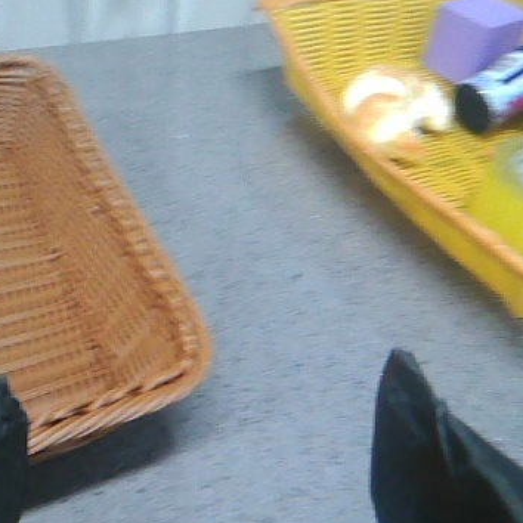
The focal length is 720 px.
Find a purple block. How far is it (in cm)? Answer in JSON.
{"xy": [479, 27], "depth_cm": 62.3}
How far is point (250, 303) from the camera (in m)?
0.452
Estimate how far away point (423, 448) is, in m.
0.095
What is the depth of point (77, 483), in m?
0.346
